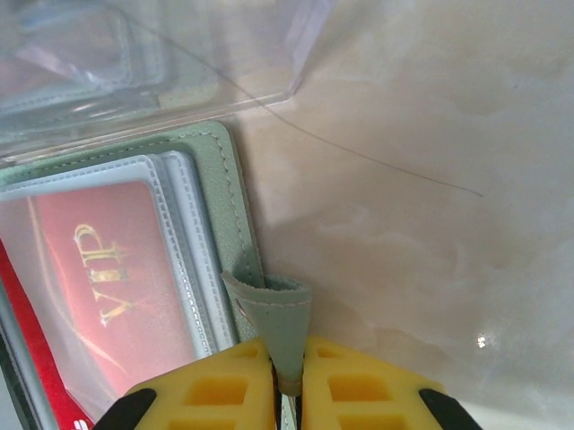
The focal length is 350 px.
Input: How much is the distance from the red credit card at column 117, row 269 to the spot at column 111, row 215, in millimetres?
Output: 14 mm
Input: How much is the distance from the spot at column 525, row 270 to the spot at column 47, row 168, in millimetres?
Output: 124 mm
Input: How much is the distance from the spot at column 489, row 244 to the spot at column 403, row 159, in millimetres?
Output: 27 mm
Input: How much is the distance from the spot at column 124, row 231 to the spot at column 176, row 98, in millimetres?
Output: 36 mm
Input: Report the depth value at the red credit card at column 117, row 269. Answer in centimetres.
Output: 9.2 cm
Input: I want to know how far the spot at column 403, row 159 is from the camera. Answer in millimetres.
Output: 79 mm
